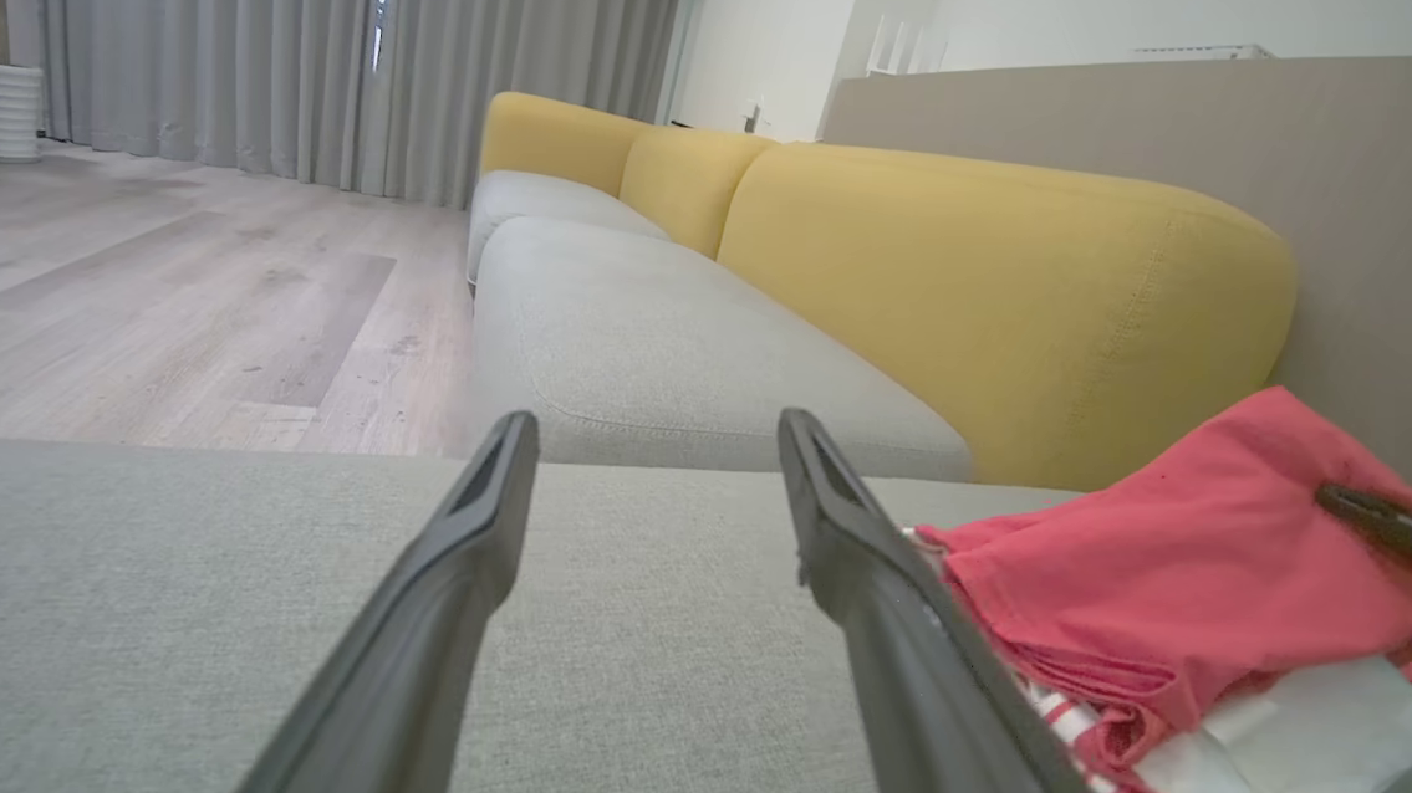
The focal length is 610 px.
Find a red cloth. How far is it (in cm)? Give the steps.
Location: (1158, 592)
Edges: (1156, 460), (1256, 689)
Size in pixels = sqrt((1256 - 1156)**2 + (689 - 460)**2) = 250 px
True size ~ 11.3 cm
Depth = focal length * true size / size in pixels = 610 * 11.3 / 250 = 27.6 cm
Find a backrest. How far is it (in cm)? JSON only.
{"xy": [1065, 300], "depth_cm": 69.2}
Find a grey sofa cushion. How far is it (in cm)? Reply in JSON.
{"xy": [656, 358], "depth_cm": 66.2}
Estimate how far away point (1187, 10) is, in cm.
110.9
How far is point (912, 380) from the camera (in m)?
0.891
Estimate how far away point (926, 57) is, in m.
1.778
